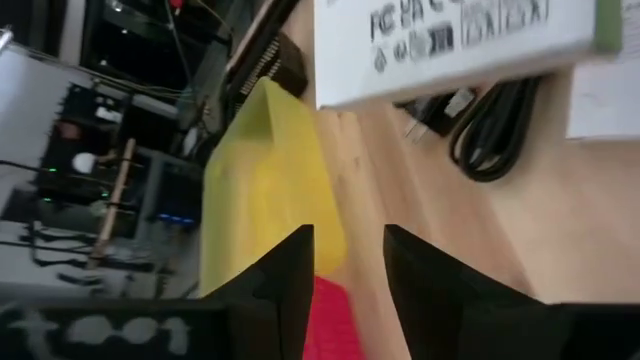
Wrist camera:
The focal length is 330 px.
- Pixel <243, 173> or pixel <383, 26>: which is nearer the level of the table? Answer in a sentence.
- It's pixel <243, 173>.
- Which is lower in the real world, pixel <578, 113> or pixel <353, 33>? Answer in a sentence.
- Pixel <578, 113> is lower.
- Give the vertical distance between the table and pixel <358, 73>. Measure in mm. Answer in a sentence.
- It's 140 mm up.
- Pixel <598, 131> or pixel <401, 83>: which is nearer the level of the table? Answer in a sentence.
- It's pixel <598, 131>.
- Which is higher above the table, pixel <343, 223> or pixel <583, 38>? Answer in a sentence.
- Pixel <583, 38> is higher.
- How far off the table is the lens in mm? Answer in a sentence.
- It's 196 mm up.
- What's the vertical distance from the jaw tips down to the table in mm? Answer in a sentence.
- The drop is 123 mm.
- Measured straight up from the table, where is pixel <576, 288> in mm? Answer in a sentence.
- It's 0 mm up.
